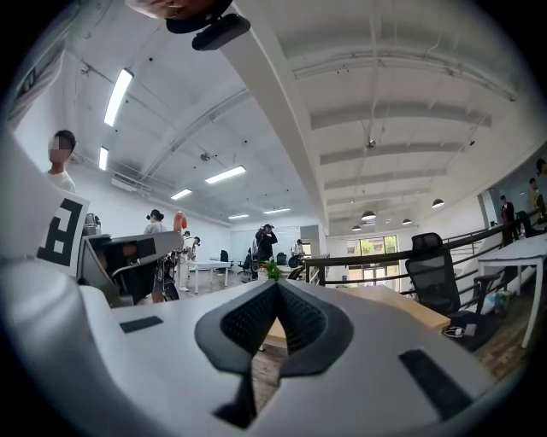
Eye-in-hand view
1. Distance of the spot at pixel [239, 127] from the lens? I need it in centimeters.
252 centimetres
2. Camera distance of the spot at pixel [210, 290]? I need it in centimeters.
320 centimetres
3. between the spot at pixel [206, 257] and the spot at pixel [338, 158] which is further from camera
The spot at pixel [206, 257]
